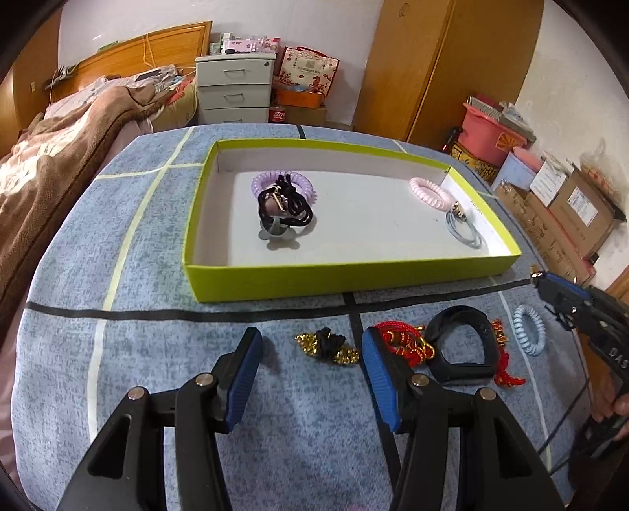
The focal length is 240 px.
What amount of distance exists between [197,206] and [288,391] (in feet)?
0.396

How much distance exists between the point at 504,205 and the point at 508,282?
0.204 metres

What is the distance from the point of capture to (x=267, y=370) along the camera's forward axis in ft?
0.370

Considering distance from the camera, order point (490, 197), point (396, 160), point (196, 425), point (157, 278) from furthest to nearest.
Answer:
point (490, 197) → point (396, 160) → point (157, 278) → point (196, 425)

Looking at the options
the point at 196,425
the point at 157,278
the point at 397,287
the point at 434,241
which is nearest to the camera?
the point at 196,425

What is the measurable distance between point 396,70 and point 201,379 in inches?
54.52

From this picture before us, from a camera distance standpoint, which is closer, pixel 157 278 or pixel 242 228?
pixel 157 278

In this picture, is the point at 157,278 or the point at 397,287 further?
the point at 397,287

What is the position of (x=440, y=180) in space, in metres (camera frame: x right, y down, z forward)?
(0.167, -0.116, 0.265)

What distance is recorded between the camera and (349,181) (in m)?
0.228

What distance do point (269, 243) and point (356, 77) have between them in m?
1.752

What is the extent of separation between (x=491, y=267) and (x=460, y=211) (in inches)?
3.17

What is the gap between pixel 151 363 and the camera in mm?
100

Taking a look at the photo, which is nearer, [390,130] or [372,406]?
[372,406]

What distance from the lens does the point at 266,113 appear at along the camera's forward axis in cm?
105.9

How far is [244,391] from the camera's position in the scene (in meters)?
0.082

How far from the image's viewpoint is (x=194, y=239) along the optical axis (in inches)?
4.95

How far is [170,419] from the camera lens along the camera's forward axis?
0.061 meters

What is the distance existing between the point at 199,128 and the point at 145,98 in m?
0.919

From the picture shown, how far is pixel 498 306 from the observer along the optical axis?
0.541ft

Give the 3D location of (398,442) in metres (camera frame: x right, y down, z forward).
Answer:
(0.045, 0.089, 0.096)

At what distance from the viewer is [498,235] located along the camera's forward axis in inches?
7.73

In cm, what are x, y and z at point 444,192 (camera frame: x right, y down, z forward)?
(15.9, -9.3, 24.6)
